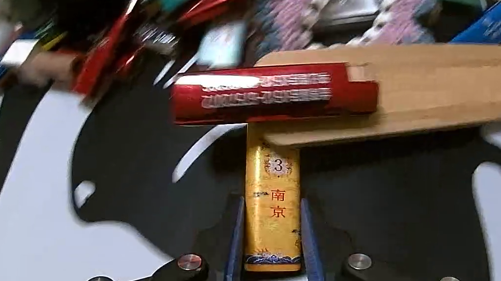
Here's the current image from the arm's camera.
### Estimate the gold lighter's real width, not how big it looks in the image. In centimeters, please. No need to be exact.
2

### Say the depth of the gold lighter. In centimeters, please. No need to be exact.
11

